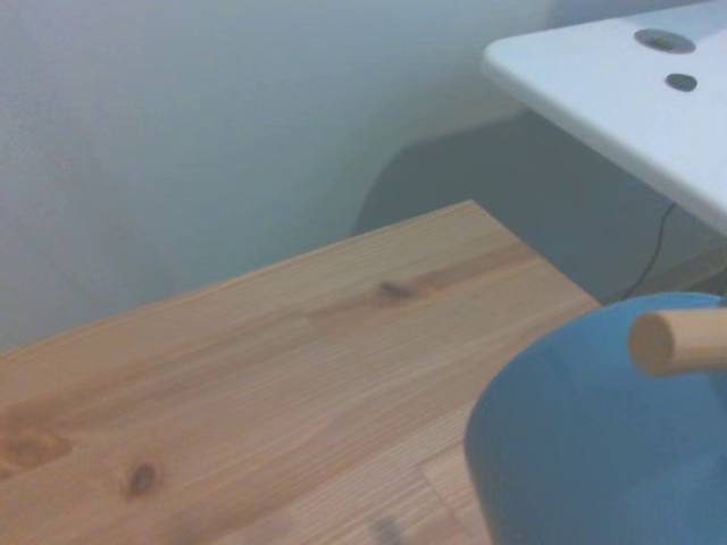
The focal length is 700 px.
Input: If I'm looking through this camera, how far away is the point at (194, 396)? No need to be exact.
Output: The depth is 0.39 m.
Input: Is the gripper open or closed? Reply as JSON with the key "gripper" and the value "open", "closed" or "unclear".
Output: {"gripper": "unclear"}
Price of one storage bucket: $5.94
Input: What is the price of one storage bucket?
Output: $5.94
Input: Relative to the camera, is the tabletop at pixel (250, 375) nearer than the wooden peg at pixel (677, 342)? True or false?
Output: False.
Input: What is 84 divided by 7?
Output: 12
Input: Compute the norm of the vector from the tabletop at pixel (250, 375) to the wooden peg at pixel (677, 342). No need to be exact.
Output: Looks like 0.31 m.
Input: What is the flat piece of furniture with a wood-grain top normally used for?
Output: It is normally used as a surface to put things on or work at.
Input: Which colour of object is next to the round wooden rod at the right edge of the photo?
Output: A blue one
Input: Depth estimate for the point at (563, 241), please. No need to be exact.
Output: The point at (563, 241) sits about 1.30 m away.
